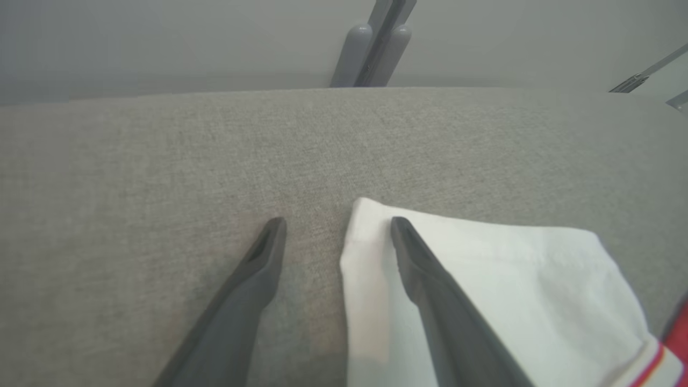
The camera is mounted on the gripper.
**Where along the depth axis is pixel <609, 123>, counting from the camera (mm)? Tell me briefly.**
Estimated at 244mm.

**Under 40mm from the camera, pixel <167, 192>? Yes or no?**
no

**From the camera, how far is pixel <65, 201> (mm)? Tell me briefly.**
Close to 81mm.

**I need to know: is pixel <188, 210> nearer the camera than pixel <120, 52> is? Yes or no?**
yes

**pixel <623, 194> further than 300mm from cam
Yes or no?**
no

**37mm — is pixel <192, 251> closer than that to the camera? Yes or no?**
no

